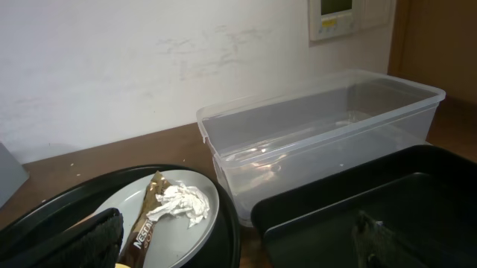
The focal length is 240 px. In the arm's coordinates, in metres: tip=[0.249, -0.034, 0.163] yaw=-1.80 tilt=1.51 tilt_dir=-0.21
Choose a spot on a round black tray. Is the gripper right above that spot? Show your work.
Round black tray: at (62, 211)
Spot straight below the gripper: below the image
Offset right in the image ~ -0.326 m
Offset up in the image ~ 0.218 m
Image right, in the arm's axes = (cos(yaw), sin(yaw)) = (cos(-1.80), sin(-1.80)) = (-0.227, -0.974)
Image up, in the arm's axes = (-sin(yaw), cos(yaw)) = (0.974, -0.227)
Move = offset right * image right + offset up * image up = -0.326 * (-0.227, -0.974) + 0.218 * (0.974, -0.227) = (0.286, 0.268) m
Target = tip + move = (0.249, -0.034) + (0.286, 0.268) = (0.535, 0.234) m
Length of the move = sqrt(0.286**2 + 0.268**2) = 0.392 m
Lined up (within 0.02 m)? 0.392 >= 0.02, so no
